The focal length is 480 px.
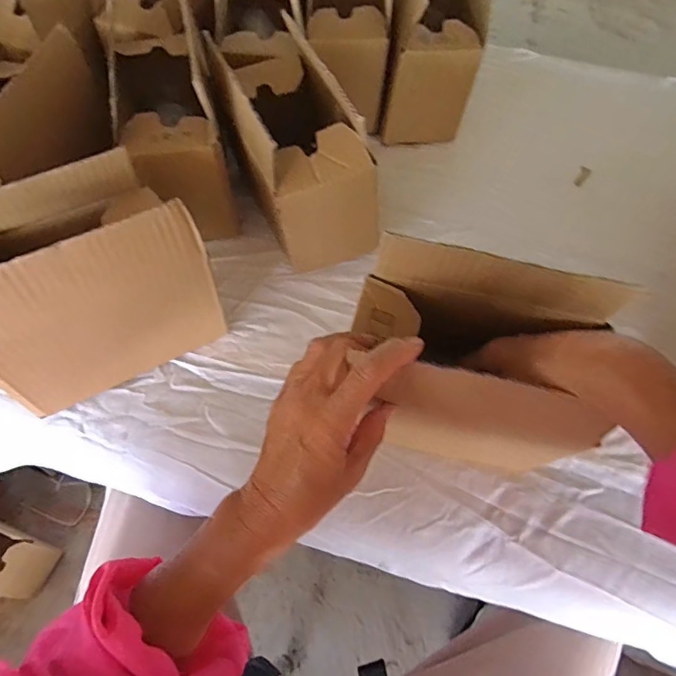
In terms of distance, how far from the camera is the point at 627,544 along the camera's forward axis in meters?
0.391

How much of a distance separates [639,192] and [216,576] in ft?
2.100

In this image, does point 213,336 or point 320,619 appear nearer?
point 213,336

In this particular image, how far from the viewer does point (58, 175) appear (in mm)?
341

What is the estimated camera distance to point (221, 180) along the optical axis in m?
0.466

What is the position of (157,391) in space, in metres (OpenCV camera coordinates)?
(-0.164, 0.049, 0.430)

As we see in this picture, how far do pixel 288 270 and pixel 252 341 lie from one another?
0.090 m

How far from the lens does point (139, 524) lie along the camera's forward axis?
476mm

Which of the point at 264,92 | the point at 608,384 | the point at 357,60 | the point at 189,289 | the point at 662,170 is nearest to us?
the point at 608,384

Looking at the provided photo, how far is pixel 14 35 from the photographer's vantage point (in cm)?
50.8

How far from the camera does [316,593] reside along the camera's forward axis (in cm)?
91.1

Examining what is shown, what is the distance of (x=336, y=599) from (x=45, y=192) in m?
0.860

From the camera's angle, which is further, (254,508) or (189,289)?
(189,289)

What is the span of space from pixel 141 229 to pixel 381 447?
0.254m

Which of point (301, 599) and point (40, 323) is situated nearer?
point (40, 323)

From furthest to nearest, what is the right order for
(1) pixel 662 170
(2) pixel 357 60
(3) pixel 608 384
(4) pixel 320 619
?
1. (4) pixel 320 619
2. (1) pixel 662 170
3. (2) pixel 357 60
4. (3) pixel 608 384

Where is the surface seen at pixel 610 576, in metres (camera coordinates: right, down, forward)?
(0.216, 0.189, 0.379)

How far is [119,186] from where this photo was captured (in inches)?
14.91

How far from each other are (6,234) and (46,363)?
10.2 cm

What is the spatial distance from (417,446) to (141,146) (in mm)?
352

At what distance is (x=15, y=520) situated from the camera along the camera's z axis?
0.999 m

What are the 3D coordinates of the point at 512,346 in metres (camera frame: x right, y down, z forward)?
(0.113, 0.006, 0.315)

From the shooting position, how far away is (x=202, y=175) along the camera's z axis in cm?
45.6
